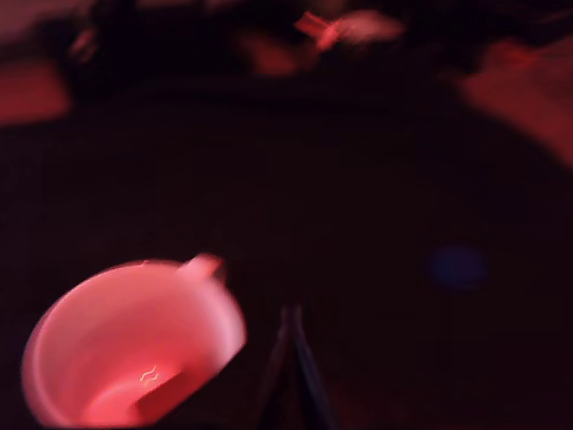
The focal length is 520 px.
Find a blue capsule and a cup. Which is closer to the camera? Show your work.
Blue capsule: at (460, 267), depth ~ 35.4 cm
Cup: at (132, 345), depth ~ 25.8 cm
Depths: 25.8 < 35.4
Answer: cup
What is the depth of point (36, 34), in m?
0.549
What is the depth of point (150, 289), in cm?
24.3
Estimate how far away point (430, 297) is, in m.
0.334
